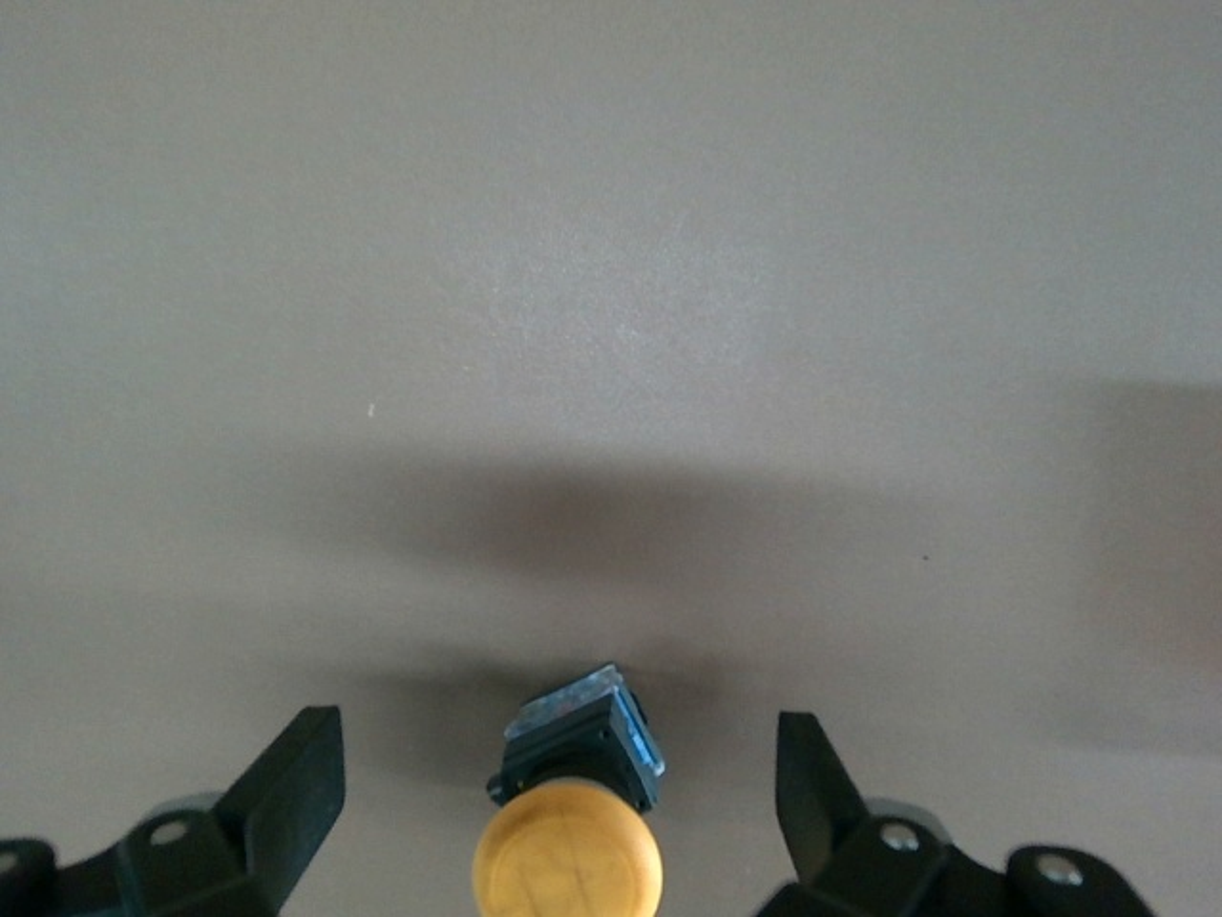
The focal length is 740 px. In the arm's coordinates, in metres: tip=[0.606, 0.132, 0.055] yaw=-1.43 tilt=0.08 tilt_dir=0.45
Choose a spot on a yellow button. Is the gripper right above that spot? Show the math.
Yellow button: pixel (569, 862)
Spot straight below the gripper: (583, 650)
Gap right in the picture: about 0.002 m
Gap up in the picture: about -0.017 m
Picture right, in the arm's axes = (cos(yaw), sin(yaw)) = (cos(-1.43), sin(-1.43)) = (0.140, -0.990)
Picture up, in the arm's axes = (-sin(yaw), cos(yaw)) = (0.990, 0.140)
Move = gap right * picture right + gap up * picture up = 0.002 * (0.140, -0.990) + (-0.017) * (0.990, 0.140) = (-0.017, -0.004) m
New position = tip + move = (0.606, 0.132) + (-0.017, -0.004) = (0.589, 0.128) m
Length of the move = sqrt((-0.017)^2 + (-0.004)^2) = 0.017 m
Lined up (within 0.02 m)? 0.017 < 0.02, so yes
